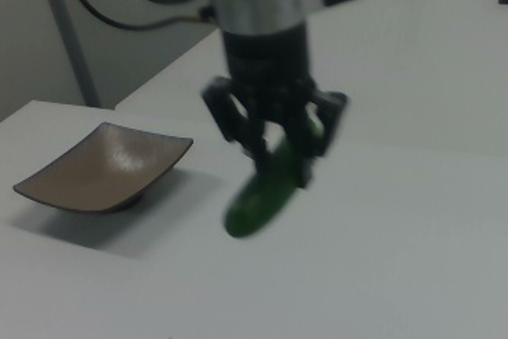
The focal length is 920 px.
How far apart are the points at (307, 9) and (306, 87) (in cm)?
7.6
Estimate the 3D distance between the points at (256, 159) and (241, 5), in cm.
18.6
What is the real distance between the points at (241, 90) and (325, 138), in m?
0.088
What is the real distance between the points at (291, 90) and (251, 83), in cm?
4.0
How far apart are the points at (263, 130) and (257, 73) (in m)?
0.106
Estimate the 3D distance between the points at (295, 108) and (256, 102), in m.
0.035
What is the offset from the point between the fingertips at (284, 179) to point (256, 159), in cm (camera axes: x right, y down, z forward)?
-2.6, -1.8, -1.8
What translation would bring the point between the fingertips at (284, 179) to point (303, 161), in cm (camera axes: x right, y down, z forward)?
1.8, -1.7, -3.3
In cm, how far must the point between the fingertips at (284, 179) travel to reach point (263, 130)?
5.3
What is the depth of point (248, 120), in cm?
83.3
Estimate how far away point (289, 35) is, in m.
0.759
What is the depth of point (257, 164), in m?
0.872
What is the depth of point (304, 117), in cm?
84.3
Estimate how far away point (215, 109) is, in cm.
84.7
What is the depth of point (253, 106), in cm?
81.8
